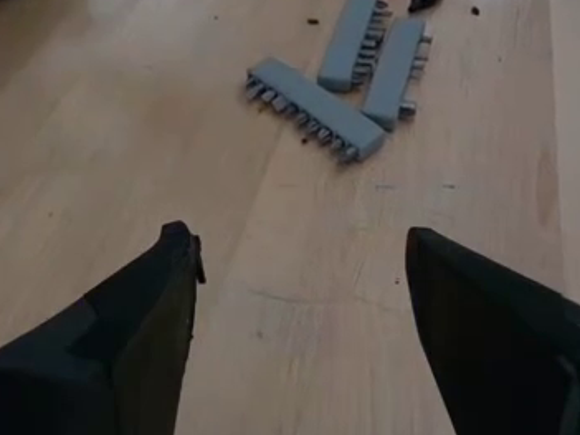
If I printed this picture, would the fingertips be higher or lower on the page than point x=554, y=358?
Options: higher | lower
higher
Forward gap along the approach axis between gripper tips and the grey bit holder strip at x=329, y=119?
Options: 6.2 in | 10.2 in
6.2 in
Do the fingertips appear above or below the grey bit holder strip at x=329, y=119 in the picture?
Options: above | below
below
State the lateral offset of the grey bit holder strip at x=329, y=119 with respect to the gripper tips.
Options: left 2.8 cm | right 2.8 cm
right 2.8 cm
